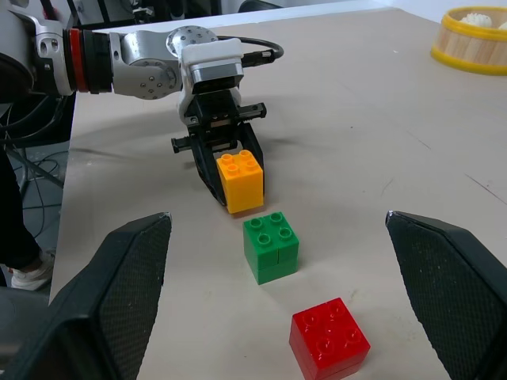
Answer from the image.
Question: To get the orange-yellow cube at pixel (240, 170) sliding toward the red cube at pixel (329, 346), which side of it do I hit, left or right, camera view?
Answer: left

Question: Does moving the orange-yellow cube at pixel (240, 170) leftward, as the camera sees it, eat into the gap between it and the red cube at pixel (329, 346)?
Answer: no

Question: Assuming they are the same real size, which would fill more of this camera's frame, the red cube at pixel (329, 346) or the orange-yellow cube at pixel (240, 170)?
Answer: the red cube

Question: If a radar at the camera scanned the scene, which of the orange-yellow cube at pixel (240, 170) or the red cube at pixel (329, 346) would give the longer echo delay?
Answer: the orange-yellow cube

